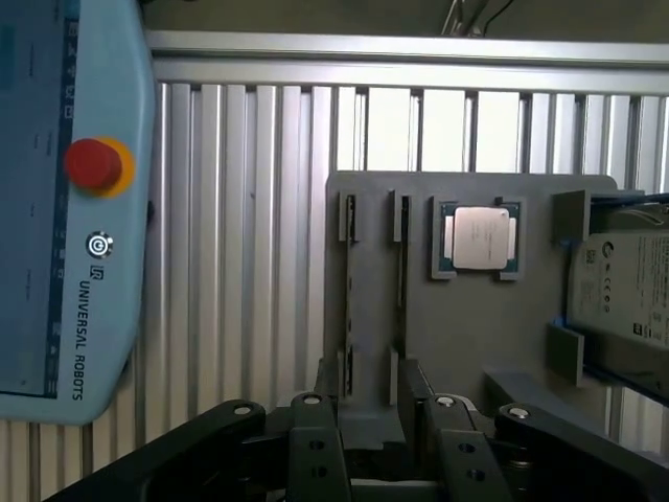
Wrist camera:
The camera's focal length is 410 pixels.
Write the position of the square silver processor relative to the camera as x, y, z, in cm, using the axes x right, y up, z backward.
[10.1, 1.8, -27.9]

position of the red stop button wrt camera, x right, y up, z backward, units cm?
[-14.0, 5.2, -23.9]

